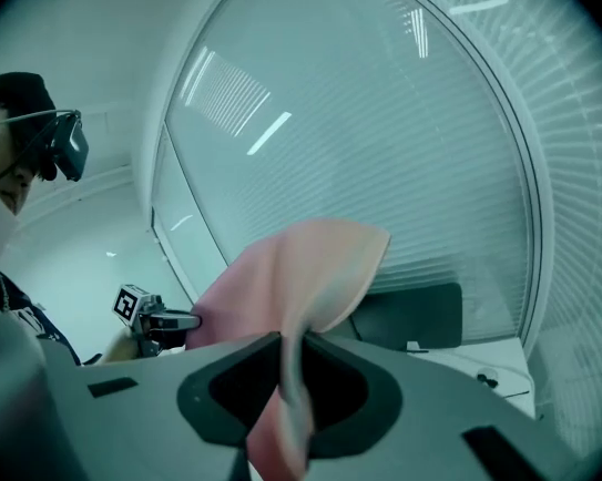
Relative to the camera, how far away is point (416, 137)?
11.83 inches

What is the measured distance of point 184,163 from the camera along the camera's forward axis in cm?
87.5

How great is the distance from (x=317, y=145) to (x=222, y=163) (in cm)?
47.1

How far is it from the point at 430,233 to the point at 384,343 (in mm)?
385

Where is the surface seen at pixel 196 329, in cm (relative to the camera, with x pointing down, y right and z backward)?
(18.1, -21.3, -27.9)

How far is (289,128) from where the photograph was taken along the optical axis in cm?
45.1

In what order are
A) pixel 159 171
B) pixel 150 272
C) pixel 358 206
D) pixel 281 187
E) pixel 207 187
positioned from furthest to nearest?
1. pixel 150 272
2. pixel 159 171
3. pixel 207 187
4. pixel 281 187
5. pixel 358 206

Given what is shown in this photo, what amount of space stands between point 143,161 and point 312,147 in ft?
6.886

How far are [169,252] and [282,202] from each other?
8.550 ft

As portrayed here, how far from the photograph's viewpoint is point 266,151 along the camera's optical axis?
52.6 centimetres

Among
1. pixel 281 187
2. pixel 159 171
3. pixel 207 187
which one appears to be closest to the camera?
pixel 281 187

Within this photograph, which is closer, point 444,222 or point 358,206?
point 444,222

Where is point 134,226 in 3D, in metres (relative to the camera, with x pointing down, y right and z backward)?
(-0.291, -2.743, -2.057)

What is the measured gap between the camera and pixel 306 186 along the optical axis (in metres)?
0.498

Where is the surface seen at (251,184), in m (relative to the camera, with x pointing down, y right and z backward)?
(-0.220, -0.191, -0.622)

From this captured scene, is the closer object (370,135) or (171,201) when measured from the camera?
(370,135)

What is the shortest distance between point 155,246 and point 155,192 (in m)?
1.332

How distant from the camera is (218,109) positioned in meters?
0.568

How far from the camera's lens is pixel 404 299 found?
0.397 metres

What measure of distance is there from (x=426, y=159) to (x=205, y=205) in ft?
3.326

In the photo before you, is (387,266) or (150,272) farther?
(150,272)

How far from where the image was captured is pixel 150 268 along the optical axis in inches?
82.19

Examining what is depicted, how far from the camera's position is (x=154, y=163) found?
1160 mm
